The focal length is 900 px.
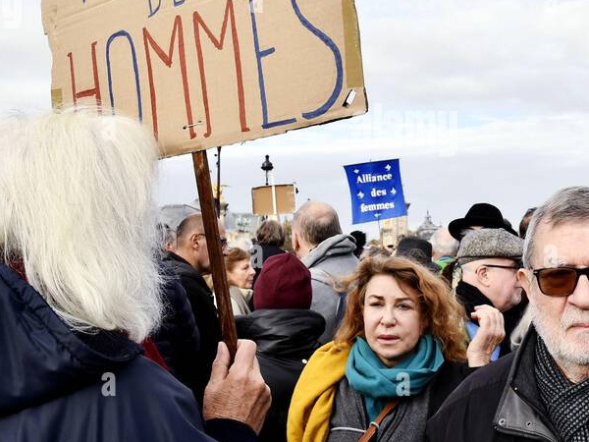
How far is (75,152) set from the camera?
6.57ft

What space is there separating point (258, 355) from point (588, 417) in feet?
7.36

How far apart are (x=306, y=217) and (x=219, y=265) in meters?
4.01

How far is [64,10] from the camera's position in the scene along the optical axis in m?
3.59

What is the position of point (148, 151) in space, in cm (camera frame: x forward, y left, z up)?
(217, 34, 16)

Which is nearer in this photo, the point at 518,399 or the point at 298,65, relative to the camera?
the point at 518,399

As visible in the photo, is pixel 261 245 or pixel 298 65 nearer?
pixel 298 65

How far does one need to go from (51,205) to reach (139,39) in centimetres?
156

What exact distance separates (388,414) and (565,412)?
48.9 inches

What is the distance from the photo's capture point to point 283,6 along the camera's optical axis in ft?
10.1

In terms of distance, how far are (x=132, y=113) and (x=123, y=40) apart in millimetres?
276

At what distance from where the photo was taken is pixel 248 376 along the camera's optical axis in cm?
246

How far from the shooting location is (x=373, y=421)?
363 cm

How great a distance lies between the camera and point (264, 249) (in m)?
9.05

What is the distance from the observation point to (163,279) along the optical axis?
236 centimetres

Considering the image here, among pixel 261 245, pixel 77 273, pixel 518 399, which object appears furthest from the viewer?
pixel 261 245

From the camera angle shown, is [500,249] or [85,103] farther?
[500,249]

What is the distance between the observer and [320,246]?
257 inches

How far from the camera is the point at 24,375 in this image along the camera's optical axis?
1783 millimetres

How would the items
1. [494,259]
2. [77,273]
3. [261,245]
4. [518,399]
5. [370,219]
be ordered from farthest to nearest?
1. [370,219]
2. [261,245]
3. [494,259]
4. [518,399]
5. [77,273]

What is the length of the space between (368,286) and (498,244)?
4.55 ft

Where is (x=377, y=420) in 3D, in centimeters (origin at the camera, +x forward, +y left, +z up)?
(362, -33, -80)

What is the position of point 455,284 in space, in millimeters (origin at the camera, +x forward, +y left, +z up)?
(5312, -956, -378)
